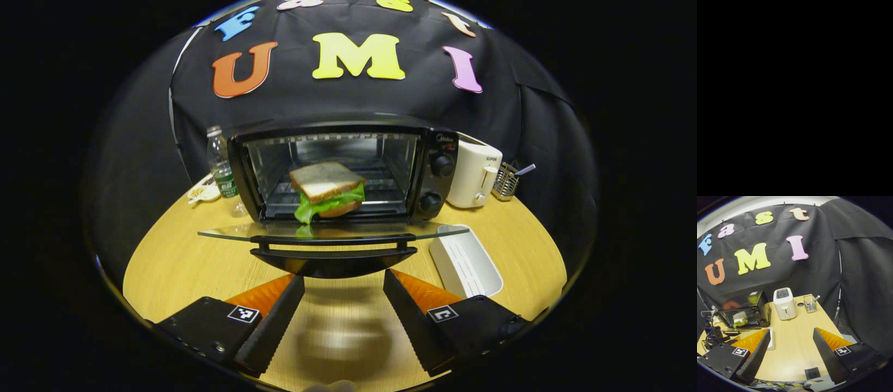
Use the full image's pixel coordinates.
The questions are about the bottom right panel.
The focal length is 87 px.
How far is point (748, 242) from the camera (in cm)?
66.5
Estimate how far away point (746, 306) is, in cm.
43.3
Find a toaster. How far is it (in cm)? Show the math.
Location: (784, 303)
Edge pixels: (775, 306), (795, 301)
Size in pixels = √((795 − 775)² + (306 − 301)²) = 21 px
Real size ≈ 11.9 cm
Distance = focal length × real size / size in pixels = 87 × 11.9 / 21 = 49.3 cm
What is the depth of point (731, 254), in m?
0.684
